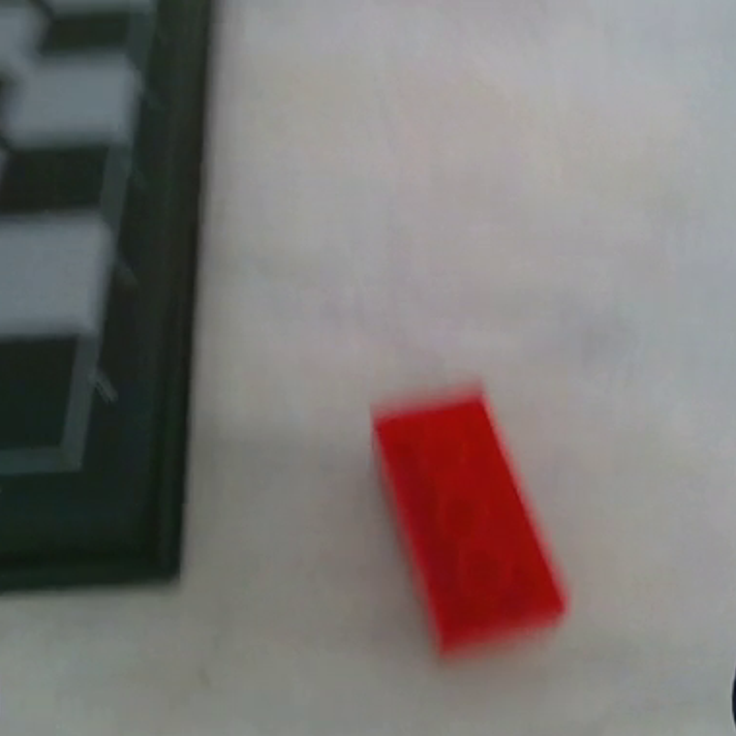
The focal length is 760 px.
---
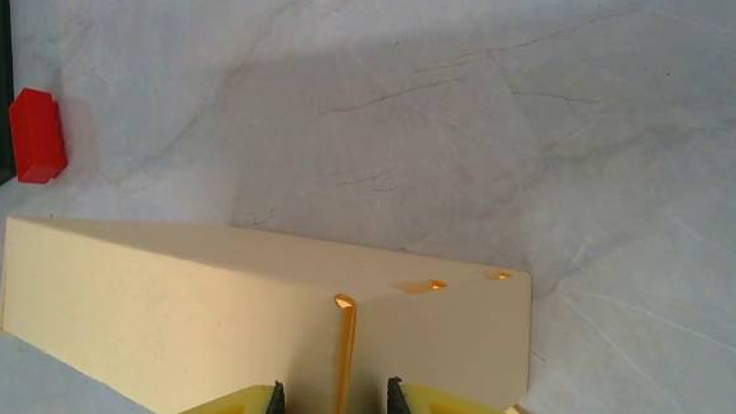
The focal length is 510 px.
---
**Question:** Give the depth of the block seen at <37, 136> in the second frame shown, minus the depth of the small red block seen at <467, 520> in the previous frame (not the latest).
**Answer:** 0.17 meters

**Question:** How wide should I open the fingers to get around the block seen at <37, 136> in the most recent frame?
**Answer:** approximately 0.04 meters

